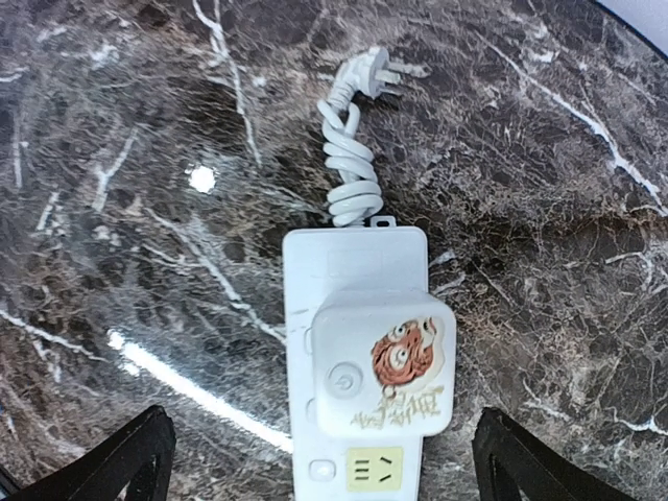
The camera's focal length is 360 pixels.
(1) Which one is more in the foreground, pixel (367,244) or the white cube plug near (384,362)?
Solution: The white cube plug near (384,362) is the nearer one.
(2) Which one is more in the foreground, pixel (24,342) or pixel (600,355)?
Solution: Pixel (600,355) is the nearer one.
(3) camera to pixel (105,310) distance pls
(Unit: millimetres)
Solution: I'd estimate 233 mm.
